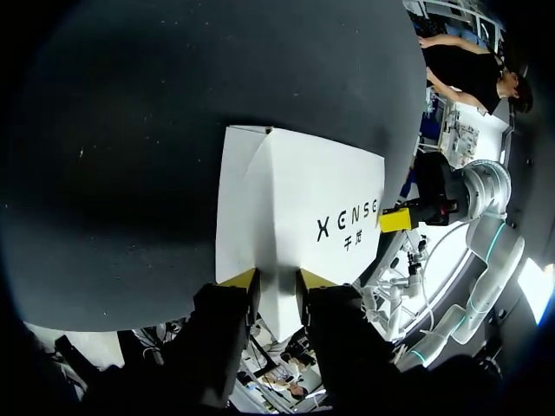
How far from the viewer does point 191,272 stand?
0.141 metres

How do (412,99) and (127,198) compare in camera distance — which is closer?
(127,198)

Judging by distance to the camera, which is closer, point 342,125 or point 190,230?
point 190,230

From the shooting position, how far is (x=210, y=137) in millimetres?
106

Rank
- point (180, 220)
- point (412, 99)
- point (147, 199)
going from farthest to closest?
point (412, 99) > point (180, 220) > point (147, 199)

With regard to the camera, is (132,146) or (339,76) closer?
(132,146)

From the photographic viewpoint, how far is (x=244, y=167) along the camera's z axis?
3.78 inches

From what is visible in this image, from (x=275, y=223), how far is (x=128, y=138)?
0.315ft

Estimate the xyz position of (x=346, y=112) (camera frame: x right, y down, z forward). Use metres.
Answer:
(0.076, -0.103, 0.178)

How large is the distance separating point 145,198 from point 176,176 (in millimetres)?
26

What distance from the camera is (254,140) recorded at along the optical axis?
8.9 centimetres

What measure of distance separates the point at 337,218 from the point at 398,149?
1.162ft

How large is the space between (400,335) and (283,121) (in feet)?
5.229

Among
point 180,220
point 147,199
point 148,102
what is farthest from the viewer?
point 180,220

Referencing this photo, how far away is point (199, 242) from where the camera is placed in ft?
0.440

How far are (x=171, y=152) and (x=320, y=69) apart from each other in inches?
5.57

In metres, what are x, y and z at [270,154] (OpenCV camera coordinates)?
(-0.004, -0.023, 0.085)

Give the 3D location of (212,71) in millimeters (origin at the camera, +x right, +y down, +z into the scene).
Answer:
(-41, -80, 84)

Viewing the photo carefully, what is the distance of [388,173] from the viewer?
1.176 ft

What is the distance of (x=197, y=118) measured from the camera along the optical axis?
95mm

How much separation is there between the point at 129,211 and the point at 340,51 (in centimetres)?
23.0

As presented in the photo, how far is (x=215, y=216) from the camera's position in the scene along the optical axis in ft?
0.439

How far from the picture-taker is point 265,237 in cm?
9.5
